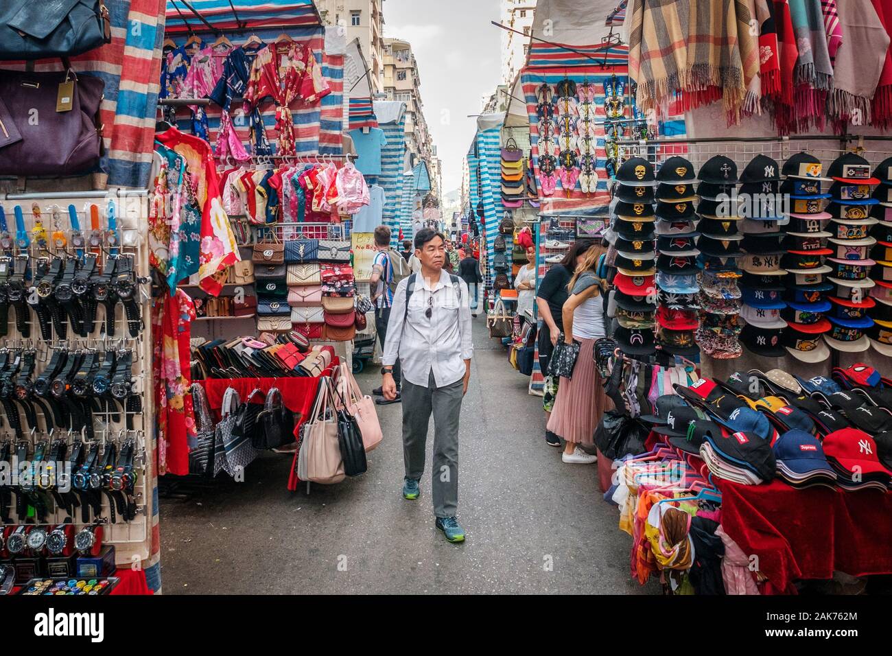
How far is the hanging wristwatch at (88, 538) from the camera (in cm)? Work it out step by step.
Endpoints: (88, 525), (88, 555)
True span ≈ 11.9 cm
Span in the image = 555 - 525 = 30 px
Focal length ≈ 580 px
Distance from the camera = focal length * true span / span in the image = 580 * 11.9 / 30 = 230.1 cm
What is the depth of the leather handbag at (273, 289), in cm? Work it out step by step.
Endpoints: (255, 289), (287, 289)
True span ≈ 30.7 cm
Span in the image = 287 - 255 = 32 px
Distance from the camera = focal length * true span / span in the image = 580 * 30.7 / 32 = 556.4 cm
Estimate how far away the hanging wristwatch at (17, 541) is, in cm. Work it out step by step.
Endpoints: (16, 526), (15, 556)
True span ≈ 11.6 cm
Span in the image = sqrt((16 - 15)^2 + (556 - 526)^2) = 30 px
Distance from the camera = focal length * true span / span in the image = 580 * 11.6 / 30 = 224.3 cm
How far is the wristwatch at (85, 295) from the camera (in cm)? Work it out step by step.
Endpoints: (84, 256), (85, 336)
True span ≈ 31.6 cm
Span in the image = sqrt((85 - 84)^2 + (336 - 256)^2) = 80 px
Distance from the camera = focal length * true span / span in the image = 580 * 31.6 / 80 = 229.1 cm
